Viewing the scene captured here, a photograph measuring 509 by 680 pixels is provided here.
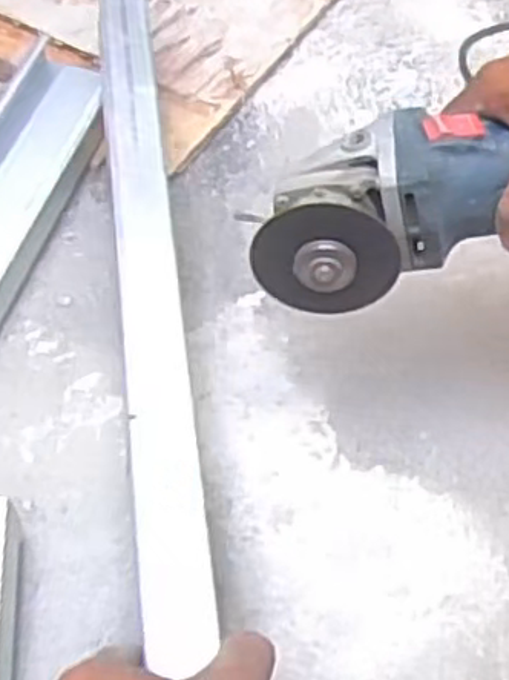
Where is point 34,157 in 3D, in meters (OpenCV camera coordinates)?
(-0.165, -0.138, 0.709)

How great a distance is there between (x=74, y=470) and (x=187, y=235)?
0.191m

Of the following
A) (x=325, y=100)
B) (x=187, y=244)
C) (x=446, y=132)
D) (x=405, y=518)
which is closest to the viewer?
(x=446, y=132)

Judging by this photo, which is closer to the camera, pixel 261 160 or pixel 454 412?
pixel 454 412

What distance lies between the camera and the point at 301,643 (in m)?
0.534

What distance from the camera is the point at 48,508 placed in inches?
22.88

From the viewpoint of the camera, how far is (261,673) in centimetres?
40.6

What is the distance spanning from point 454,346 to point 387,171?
8.65 inches

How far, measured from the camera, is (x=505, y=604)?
0.537 m

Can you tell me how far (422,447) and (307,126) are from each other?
29.5 centimetres

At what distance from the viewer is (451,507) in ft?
1.864

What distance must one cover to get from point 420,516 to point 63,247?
0.316 m

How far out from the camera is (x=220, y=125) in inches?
29.15

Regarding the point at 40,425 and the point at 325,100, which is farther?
the point at 325,100

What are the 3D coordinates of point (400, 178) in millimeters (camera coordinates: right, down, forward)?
(69, -76, 435)

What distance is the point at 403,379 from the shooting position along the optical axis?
24.19 inches

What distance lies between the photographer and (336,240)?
0.437m

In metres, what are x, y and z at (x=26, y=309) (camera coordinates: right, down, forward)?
(-0.155, -0.023, 0.664)

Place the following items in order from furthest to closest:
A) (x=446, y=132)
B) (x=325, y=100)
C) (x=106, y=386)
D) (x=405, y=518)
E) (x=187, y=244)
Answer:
(x=325, y=100), (x=187, y=244), (x=106, y=386), (x=405, y=518), (x=446, y=132)

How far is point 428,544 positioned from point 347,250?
8.05 inches

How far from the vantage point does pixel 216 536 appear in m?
0.567

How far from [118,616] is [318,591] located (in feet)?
0.356

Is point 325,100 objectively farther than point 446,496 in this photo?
Yes
